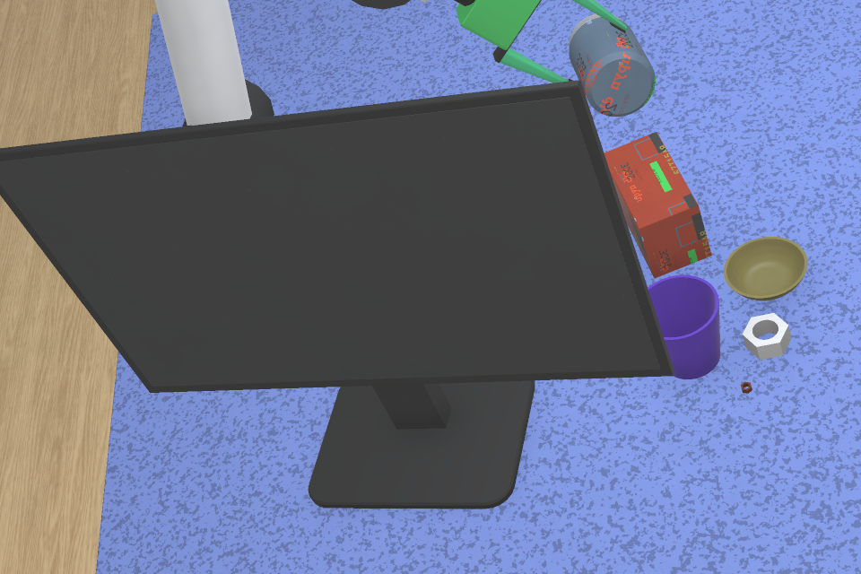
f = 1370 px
Give the depth of the box @ x=657, y=205 relative to the camera.
Answer:
141 cm.
Give the depth of the cup @ x=684, y=317 relative to the camera.
Answer:
136 cm.
Give the depth of the monitor @ x=360, y=273 relative to the camera.
Answer:
121 cm.
Give the depth of the spot at pixel x=58, y=154 relative to the camera.
Answer:
118 cm.
Give the depth of the nut @ x=764, y=327 relative to the camera.
Answer:
134 cm.
Give the depth of the spot at pixel x=765, y=136 relative to the camera.
Answer:
154 cm.
